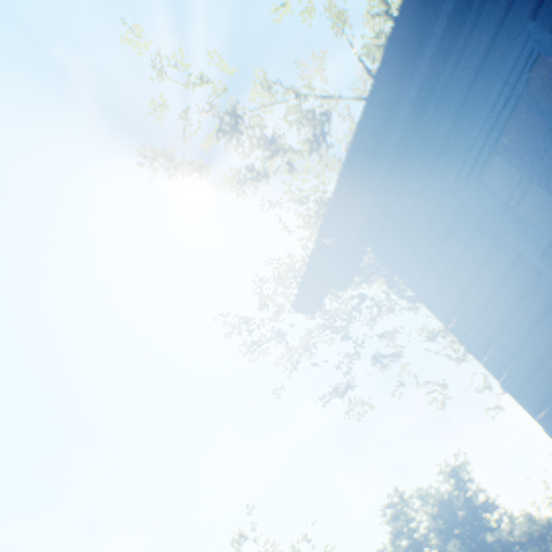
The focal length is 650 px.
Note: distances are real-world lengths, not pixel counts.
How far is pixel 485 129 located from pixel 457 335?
1.33 m

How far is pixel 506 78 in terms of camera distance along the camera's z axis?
12.5 feet

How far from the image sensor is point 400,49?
389 cm

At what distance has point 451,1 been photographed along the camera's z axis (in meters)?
3.87

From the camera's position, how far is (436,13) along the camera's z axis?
381 cm

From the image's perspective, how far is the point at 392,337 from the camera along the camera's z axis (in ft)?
74.8

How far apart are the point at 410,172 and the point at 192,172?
15.6 m

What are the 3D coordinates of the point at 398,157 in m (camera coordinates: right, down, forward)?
(0.81, -0.75, 4.50)

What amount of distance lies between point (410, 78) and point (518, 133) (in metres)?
0.78

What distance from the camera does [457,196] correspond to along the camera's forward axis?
4.23 m

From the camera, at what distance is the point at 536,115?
4.11m

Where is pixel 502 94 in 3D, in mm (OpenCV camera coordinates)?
(1279, -995, 3878)

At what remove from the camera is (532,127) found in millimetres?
4157

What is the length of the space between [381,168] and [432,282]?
33.4 inches

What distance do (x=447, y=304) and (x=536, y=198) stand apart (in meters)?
1.98

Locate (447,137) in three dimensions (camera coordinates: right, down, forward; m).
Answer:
(1.07, -0.83, 4.24)

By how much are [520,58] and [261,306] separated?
2324 centimetres

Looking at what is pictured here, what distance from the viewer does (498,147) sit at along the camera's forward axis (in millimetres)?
4332
